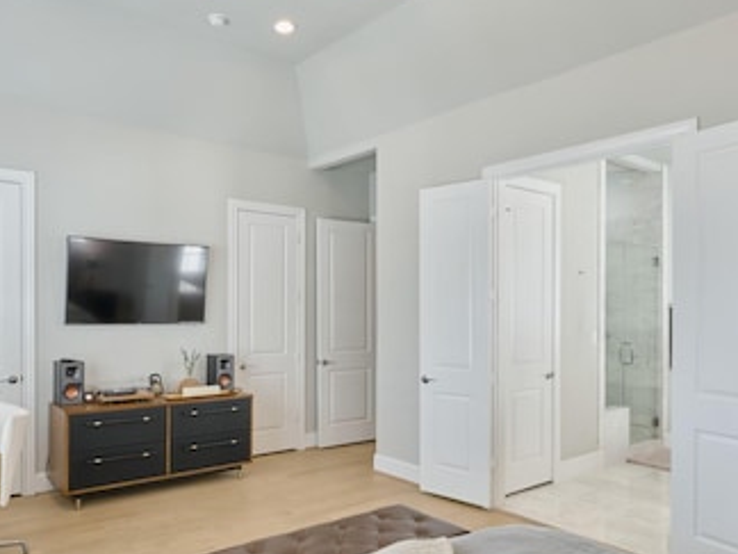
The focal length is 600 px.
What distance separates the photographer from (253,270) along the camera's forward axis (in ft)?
17.9

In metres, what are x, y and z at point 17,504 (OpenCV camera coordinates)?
(-2.46, 1.58, 3.87)

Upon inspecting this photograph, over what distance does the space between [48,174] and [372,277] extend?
325 cm

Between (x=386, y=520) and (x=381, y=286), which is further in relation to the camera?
(x=381, y=286)

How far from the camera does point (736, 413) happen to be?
2.98 meters

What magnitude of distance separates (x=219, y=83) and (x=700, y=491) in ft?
13.7

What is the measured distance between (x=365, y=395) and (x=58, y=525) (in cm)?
329

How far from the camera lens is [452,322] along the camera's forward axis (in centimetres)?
442

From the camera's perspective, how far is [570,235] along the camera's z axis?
16.6ft

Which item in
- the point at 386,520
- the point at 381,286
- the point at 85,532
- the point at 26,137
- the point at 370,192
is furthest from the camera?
the point at 370,192

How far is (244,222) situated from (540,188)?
8.23 ft

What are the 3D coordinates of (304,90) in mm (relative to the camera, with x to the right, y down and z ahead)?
(-592, -1598, 5276)

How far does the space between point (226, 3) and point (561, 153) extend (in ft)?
7.68

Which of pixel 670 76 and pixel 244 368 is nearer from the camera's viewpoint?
pixel 670 76

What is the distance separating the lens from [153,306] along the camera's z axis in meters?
4.75

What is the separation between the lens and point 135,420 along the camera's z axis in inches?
164

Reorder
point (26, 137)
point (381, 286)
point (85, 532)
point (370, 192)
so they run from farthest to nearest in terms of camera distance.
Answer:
1. point (370, 192)
2. point (381, 286)
3. point (26, 137)
4. point (85, 532)

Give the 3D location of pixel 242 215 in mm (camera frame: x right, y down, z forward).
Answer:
(-1173, -548, 5417)

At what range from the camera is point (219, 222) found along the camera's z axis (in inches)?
207

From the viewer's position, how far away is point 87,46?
4.06 m

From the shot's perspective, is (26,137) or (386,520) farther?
(26,137)

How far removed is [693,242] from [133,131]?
396 cm

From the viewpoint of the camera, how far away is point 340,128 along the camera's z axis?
211 inches
